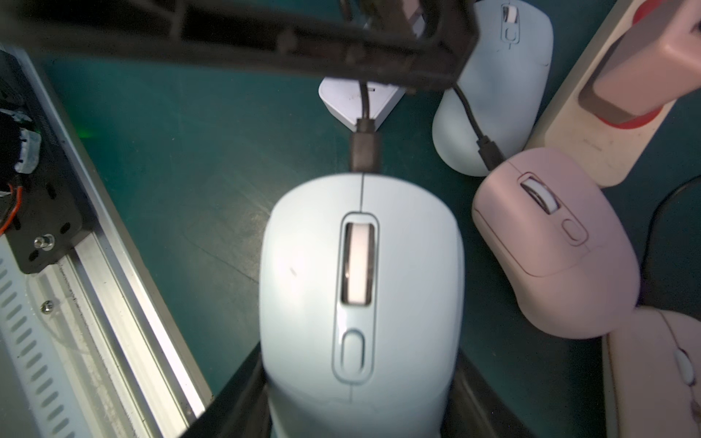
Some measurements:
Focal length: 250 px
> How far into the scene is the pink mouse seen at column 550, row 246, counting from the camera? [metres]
About 0.128 metres from the camera.
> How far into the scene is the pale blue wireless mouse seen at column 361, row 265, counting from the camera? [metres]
About 0.067 metres from the camera.
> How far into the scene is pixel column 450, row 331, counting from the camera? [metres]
About 0.069 metres from the camera.
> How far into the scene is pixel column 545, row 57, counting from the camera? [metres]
About 0.146 metres from the camera.
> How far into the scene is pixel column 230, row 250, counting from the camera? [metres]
About 0.192 metres from the camera.
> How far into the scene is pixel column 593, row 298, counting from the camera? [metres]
About 0.123 metres from the camera.
